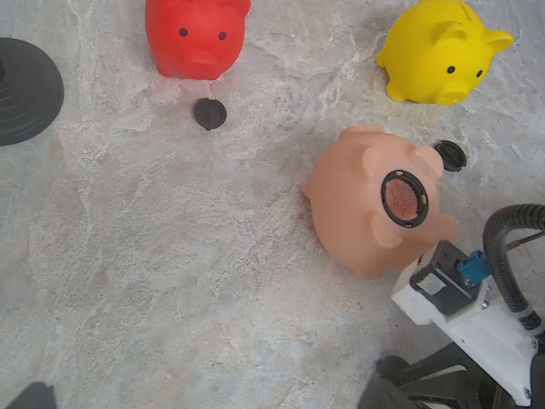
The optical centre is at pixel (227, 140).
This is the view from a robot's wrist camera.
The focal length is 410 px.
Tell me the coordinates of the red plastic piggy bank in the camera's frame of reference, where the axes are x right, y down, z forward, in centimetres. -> (-1.5, -13.7, 36.9)
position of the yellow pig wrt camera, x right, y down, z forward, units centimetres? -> (23.9, -11.0, 43.0)
